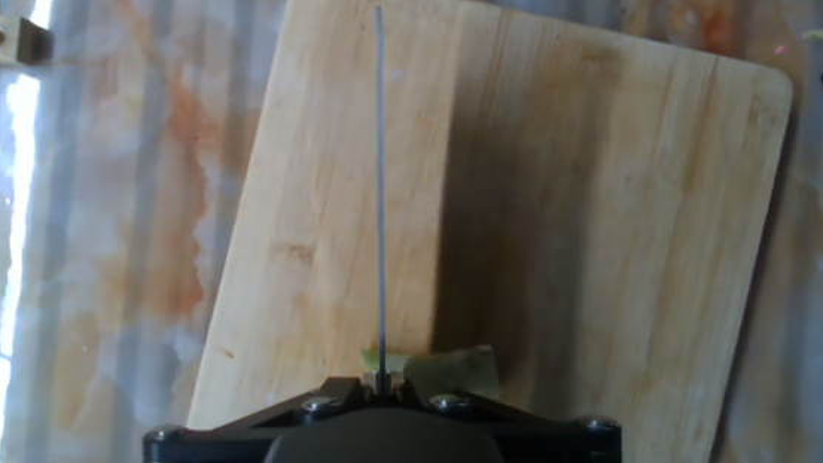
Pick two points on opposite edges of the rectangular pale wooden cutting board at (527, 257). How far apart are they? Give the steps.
Real size ≈ 23.3 cm
Edge pixels: (243, 193), (742, 307)
Size in the image = √((742 - 243)² + (307 - 193)²) = 512 px
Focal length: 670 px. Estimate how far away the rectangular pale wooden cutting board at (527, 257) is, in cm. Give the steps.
Depth = focal length × real size / size in the image = 670 × 23.3 / 512 = 30.5 cm
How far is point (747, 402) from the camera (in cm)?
32.4
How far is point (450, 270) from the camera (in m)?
0.307
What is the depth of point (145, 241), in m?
0.324
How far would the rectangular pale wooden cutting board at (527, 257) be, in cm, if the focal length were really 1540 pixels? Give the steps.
Depth = focal length × real size / size in the image = 1540 × 23.3 / 512 = 70.1 cm
